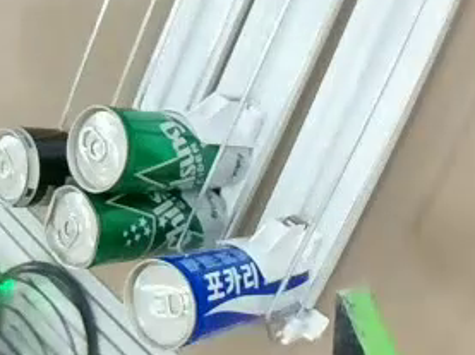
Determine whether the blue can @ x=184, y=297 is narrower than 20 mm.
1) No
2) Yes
1
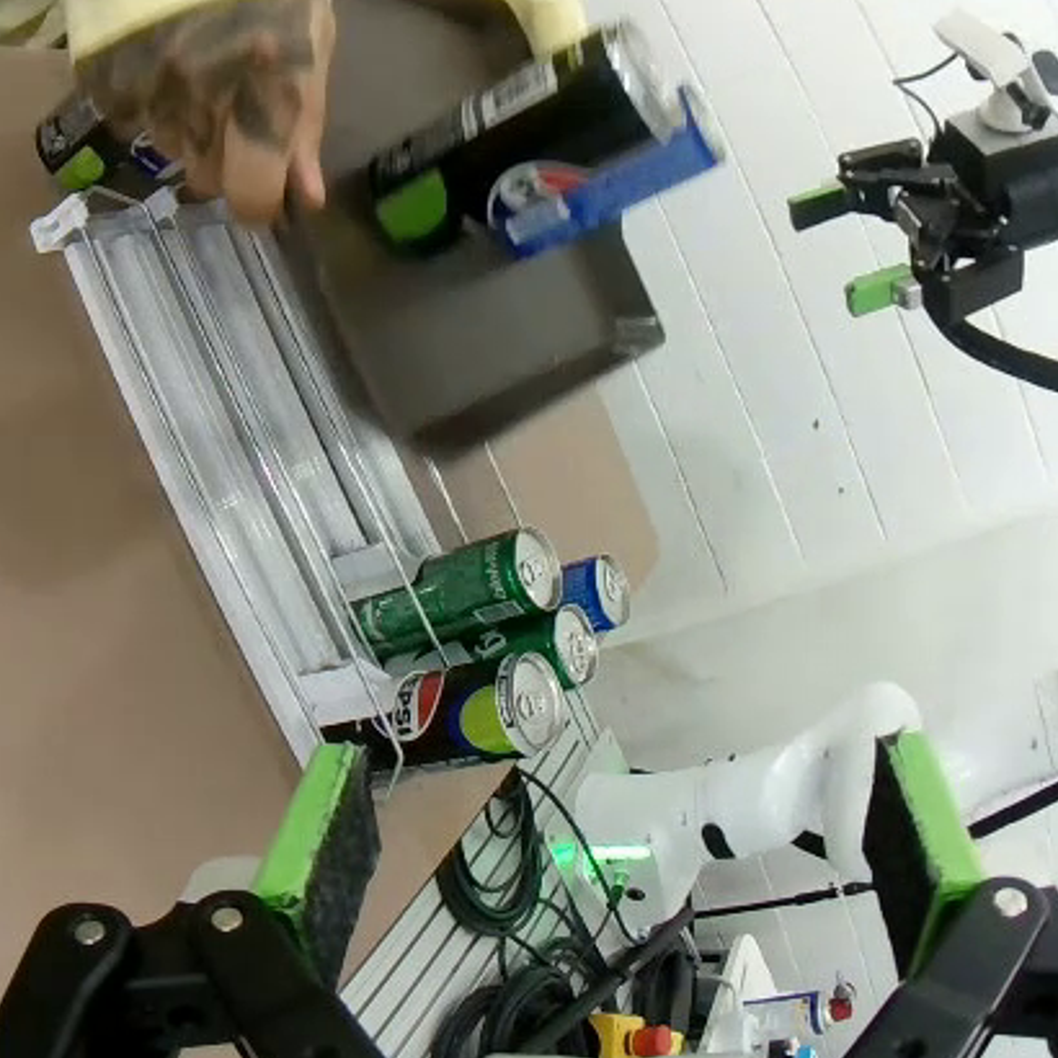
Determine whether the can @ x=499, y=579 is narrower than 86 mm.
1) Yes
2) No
1
